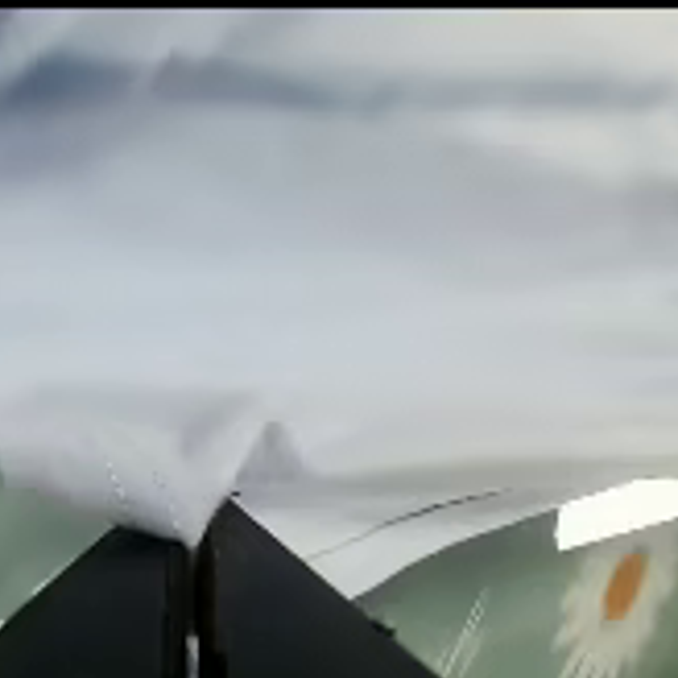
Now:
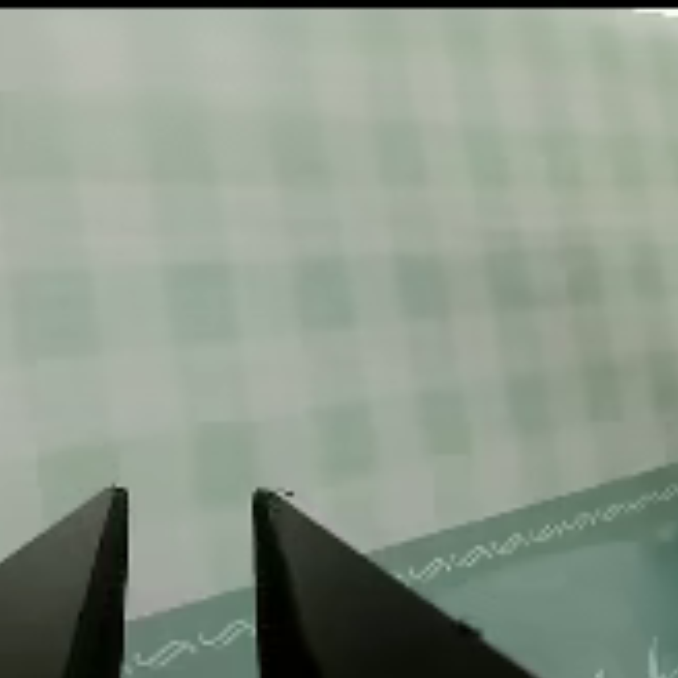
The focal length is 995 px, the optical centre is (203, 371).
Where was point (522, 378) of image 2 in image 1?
out of view
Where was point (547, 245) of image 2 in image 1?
out of view
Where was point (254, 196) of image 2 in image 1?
out of view
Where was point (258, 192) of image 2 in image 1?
out of view
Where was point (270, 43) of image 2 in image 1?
out of view
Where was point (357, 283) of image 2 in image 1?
out of view
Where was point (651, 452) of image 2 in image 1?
out of view
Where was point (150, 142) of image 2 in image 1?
out of view
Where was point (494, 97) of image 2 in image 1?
out of view
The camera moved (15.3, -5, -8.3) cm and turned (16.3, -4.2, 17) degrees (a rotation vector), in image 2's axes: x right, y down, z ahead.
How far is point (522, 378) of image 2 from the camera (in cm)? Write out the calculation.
In image 1: out of view, so can't triangulate
Depth ≈ 60.2 cm
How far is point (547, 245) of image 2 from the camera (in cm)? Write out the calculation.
In image 1: out of view, so can't triangulate
Depth ≈ 63.3 cm
